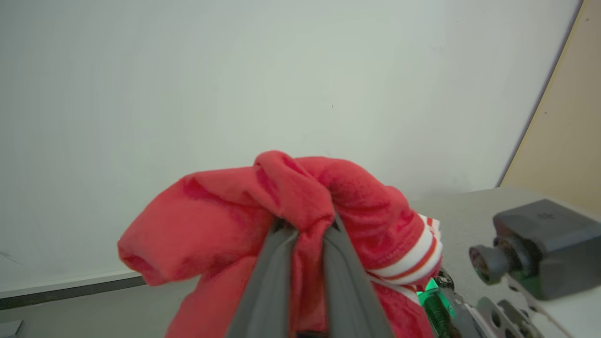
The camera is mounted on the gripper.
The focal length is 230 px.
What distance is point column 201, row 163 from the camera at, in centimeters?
It's 64 cm away.
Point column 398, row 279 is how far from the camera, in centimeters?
About 12 cm from the camera.
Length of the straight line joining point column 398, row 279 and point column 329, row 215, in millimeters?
68 mm
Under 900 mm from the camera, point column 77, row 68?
yes
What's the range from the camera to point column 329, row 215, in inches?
That's 3 in.
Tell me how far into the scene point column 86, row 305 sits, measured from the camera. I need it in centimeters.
62 cm.
